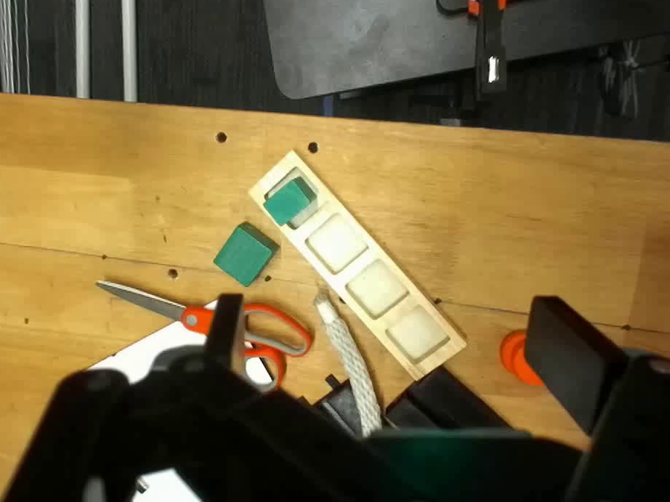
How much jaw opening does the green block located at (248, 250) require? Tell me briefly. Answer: Somewhere near 38 millimetres.
